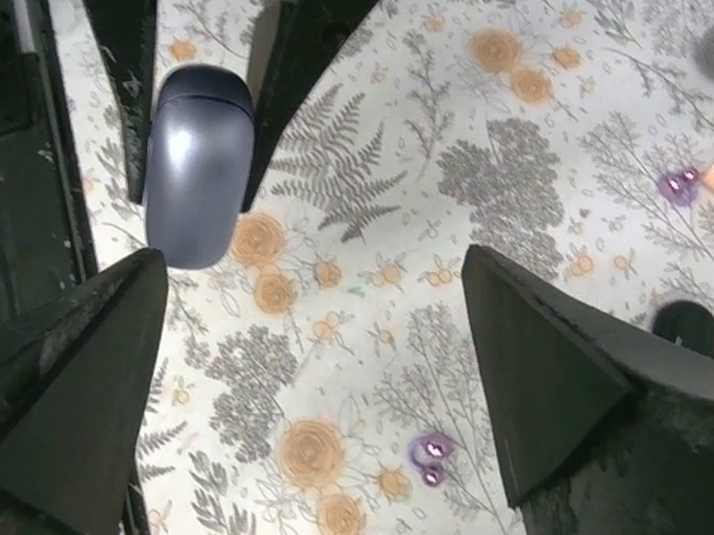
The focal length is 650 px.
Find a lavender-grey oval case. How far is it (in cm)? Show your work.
Pixel: (202, 117)
Opposite edges: (184, 268), (211, 66)
Size in the image = √((211 − 184)² + (268 − 66)²) = 204 px
Actual size ≈ 5.7 cm
Depth = focal length × actual size ÷ size in the image = 650 × 5.7 ÷ 204 = 18.2 cm
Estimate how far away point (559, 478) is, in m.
0.09
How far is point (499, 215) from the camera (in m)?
0.46
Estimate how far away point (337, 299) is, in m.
0.45
